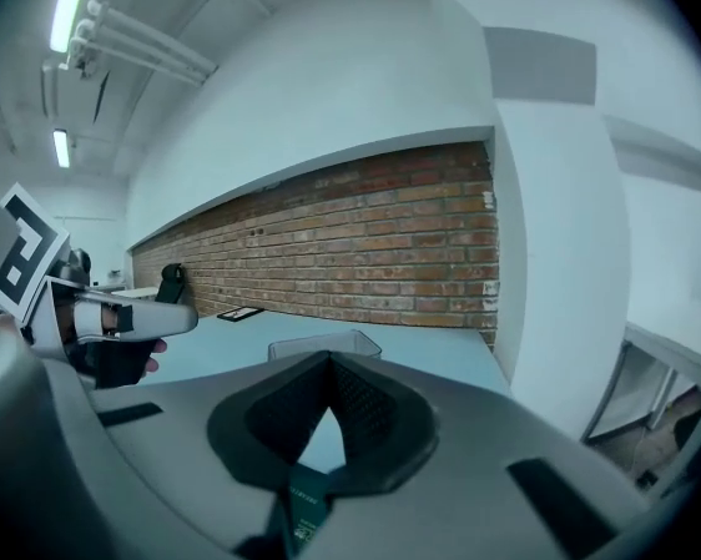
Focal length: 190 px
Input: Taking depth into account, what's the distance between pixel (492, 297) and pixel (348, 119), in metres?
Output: 0.825
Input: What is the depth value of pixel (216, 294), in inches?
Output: 45.9
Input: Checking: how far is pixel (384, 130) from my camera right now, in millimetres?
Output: 516
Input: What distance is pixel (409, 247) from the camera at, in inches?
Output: 26.6
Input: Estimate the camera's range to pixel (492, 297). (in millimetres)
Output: 598
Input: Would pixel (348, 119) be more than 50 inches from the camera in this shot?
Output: No
